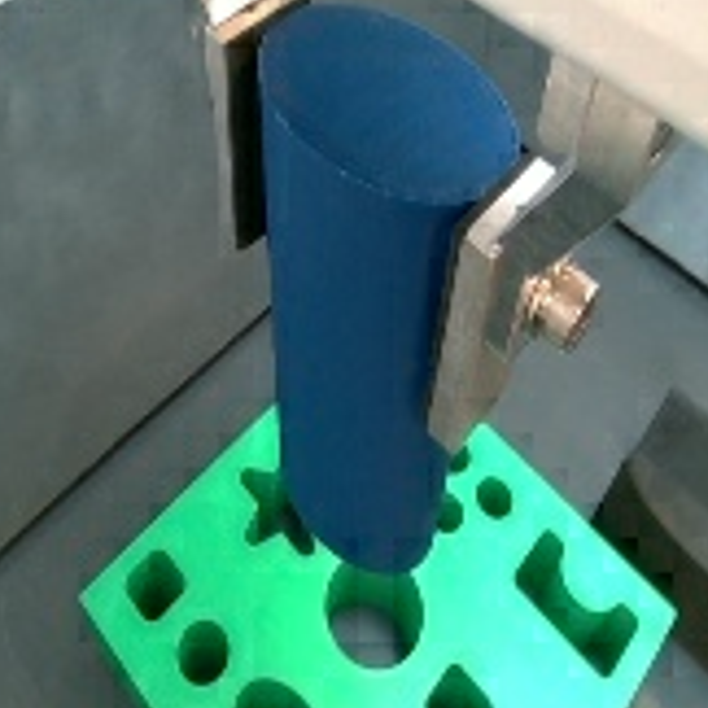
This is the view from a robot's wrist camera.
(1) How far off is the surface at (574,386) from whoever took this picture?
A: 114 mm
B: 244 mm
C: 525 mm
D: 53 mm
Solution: C
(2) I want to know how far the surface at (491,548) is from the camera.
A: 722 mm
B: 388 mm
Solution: B
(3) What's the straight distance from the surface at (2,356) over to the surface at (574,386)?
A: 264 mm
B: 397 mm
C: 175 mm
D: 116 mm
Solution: B
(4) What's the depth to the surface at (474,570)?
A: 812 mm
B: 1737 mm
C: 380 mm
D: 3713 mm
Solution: C
